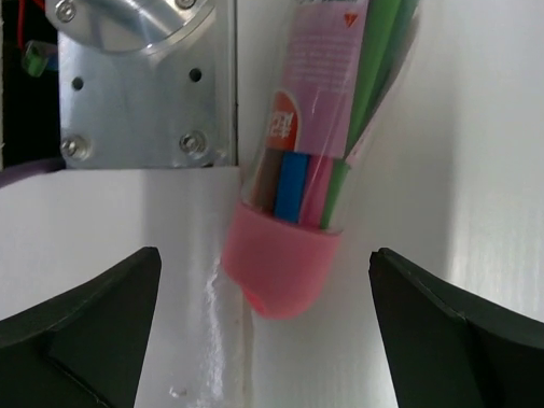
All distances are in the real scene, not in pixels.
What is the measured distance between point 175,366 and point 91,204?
0.088m

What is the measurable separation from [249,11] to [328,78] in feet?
0.226

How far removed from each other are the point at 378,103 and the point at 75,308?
0.367 feet

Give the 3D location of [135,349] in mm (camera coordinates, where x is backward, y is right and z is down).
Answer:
(-123, -40, 42)

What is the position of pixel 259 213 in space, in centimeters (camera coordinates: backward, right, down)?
(-14.9, -0.5, 0.3)

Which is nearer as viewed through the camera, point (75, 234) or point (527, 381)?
point (527, 381)

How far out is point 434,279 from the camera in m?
0.111

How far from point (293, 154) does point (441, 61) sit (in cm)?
7.7

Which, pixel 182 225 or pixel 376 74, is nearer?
pixel 376 74

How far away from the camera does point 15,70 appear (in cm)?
21.7

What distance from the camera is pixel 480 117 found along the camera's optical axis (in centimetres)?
16.6

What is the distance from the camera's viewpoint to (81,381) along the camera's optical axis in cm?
8.7

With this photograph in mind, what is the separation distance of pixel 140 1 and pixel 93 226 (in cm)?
10.7

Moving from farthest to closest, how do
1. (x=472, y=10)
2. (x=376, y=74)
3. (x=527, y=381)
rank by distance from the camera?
(x=472, y=10), (x=376, y=74), (x=527, y=381)

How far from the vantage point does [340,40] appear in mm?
137

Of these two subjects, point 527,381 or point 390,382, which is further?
point 390,382

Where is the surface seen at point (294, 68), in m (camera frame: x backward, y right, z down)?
(-0.143, 0.008, -0.046)

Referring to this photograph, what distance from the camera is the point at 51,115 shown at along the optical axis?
216 millimetres

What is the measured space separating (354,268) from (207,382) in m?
0.088

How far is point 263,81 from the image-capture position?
18.5 cm

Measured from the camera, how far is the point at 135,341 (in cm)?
12.3

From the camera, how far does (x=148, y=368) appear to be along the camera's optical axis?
0.672 ft

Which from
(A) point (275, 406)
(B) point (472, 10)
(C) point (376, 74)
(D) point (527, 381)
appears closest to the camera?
(D) point (527, 381)
